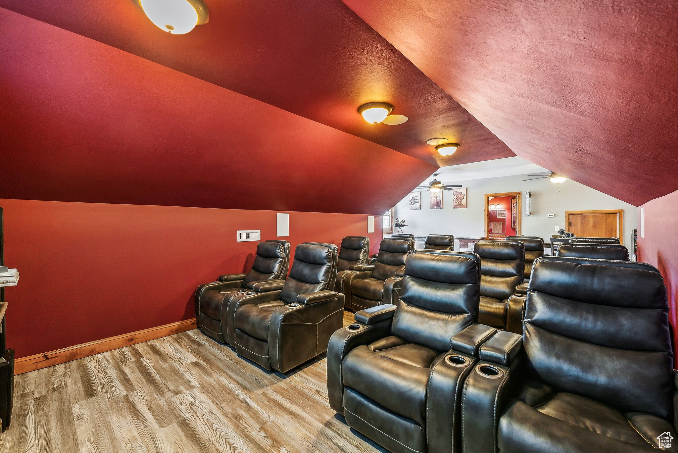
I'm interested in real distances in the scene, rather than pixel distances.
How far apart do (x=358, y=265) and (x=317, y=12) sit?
3719 millimetres

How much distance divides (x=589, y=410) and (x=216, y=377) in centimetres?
253

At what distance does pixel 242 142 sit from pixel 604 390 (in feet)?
10.7

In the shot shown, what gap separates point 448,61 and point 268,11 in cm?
99

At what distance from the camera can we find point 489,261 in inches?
128

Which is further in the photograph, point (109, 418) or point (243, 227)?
point (243, 227)

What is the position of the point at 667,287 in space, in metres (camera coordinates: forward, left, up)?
(2.03, -2.40, -0.44)

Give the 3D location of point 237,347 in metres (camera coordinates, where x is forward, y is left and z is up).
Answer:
(2.72, 1.00, -1.19)

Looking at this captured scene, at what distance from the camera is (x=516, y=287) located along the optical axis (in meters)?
2.85

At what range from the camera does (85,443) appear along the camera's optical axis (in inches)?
67.0

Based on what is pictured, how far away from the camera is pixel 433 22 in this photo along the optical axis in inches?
46.6

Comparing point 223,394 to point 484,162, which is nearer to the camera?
point 223,394

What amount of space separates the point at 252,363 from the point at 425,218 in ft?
28.5

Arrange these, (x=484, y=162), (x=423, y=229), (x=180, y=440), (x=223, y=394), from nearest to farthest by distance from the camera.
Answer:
(x=180, y=440) < (x=223, y=394) < (x=484, y=162) < (x=423, y=229)

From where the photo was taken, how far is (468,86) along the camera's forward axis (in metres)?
1.77

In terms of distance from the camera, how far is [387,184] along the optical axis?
514 cm

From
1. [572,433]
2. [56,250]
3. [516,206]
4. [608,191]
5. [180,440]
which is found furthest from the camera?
[516,206]

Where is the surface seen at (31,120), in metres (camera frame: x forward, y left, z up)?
(2.00, 2.22, 0.77)

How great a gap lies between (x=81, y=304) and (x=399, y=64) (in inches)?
144

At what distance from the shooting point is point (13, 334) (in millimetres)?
2467

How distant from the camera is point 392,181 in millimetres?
5129

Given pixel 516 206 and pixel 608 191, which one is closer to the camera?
pixel 608 191

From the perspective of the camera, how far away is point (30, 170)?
2318 mm
